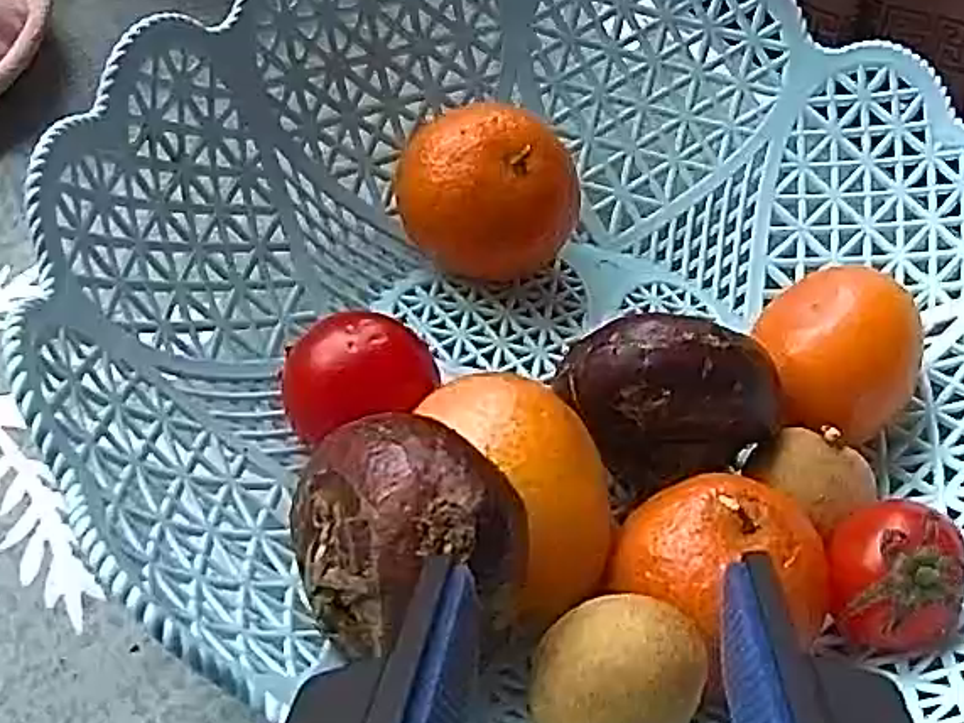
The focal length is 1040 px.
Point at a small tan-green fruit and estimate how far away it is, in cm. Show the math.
Position in the image: (618, 679)
Endpoints: (533, 660), (700, 709)
Size in pixels = √((700 − 533)² + (709 − 660)²) = 174 px
True size ≈ 2.5 cm
Depth = focal length × true size / size in pixels = 1040 × 2.5 / 174 = 14.9 cm
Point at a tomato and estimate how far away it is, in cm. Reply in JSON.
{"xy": [900, 575], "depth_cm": 16.4}
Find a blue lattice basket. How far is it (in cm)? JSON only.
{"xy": [137, 152], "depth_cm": 18.4}
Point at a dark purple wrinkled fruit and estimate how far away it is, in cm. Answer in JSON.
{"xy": [390, 524], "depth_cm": 13.4}
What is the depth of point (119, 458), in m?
0.143
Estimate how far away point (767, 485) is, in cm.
19.0
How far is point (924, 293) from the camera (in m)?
0.239
